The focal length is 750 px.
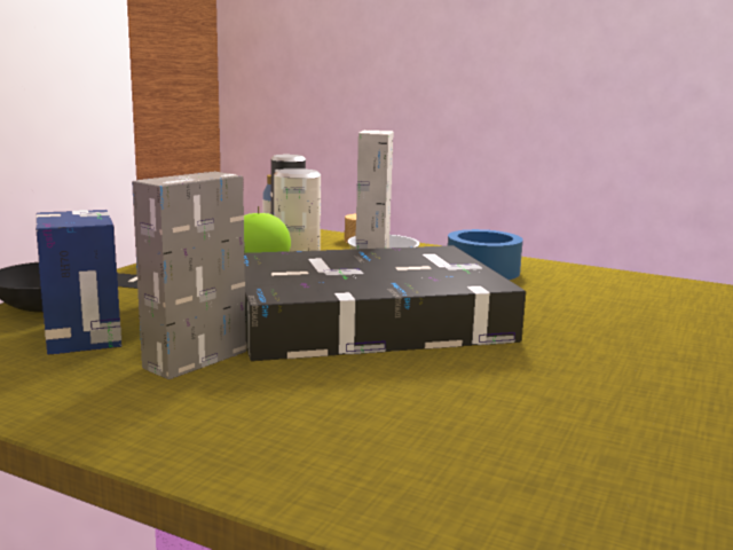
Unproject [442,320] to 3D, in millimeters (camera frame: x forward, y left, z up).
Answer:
(740, -75, -45)

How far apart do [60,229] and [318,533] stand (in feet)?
1.282

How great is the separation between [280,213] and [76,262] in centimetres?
40.3

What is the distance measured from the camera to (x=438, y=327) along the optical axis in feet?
2.432

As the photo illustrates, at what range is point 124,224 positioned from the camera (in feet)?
4.739

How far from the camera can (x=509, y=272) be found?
997 millimetres

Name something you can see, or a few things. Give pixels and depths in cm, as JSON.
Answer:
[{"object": "can", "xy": [299, 206], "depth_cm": 104.8}, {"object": "box", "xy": [373, 189], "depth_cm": 93.2}]

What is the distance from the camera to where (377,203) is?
936mm

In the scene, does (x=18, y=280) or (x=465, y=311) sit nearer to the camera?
(x=465, y=311)

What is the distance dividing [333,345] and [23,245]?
0.762m

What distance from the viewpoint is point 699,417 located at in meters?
0.613

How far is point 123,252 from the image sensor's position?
145.3 centimetres

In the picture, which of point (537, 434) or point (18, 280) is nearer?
point (537, 434)

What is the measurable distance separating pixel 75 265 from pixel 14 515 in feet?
2.713

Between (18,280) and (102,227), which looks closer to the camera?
(102,227)

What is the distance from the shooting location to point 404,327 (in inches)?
28.81

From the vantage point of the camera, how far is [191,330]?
664mm

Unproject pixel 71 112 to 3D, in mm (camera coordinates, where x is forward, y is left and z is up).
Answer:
(1295, 508, 279)
